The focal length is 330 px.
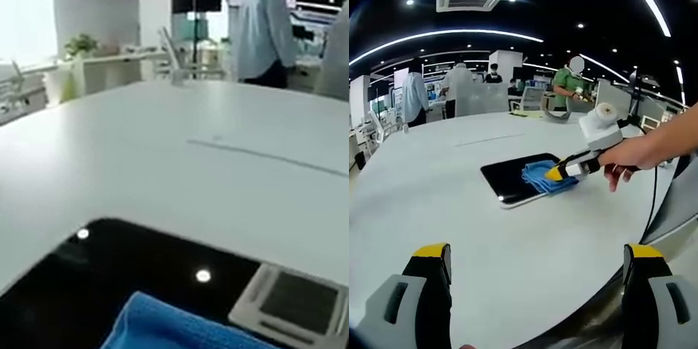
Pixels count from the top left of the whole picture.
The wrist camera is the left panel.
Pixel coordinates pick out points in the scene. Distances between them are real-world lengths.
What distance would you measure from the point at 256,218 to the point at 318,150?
224 millimetres

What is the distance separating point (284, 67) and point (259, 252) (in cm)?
213.1

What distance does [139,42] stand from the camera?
19.836 ft

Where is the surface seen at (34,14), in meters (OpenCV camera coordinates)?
(-2.205, -2.759, 4.531)

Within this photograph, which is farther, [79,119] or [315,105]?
[315,105]

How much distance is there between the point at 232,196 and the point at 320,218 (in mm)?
82

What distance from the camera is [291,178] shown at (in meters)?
0.33

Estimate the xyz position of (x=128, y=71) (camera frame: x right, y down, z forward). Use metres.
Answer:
(-0.606, -1.426, 4.269)

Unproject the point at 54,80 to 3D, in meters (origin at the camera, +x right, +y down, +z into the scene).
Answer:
(-1.592, -1.348, 4.124)

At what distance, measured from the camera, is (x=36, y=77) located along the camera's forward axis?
13.679 feet

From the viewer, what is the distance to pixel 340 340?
13.8 centimetres

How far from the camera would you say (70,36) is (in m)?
5.08

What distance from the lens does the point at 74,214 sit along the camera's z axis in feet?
0.91

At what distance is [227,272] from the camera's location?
0.19 m

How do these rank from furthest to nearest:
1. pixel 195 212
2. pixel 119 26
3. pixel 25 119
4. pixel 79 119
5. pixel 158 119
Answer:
pixel 119 26, pixel 25 119, pixel 79 119, pixel 158 119, pixel 195 212

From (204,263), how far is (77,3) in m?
6.06

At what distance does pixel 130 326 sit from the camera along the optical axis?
0.13 metres

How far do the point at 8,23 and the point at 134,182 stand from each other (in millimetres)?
5276

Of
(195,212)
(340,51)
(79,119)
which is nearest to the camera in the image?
(195,212)

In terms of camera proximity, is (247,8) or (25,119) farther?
(247,8)

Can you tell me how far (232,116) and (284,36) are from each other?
1738 mm

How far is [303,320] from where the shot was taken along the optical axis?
0.504 feet
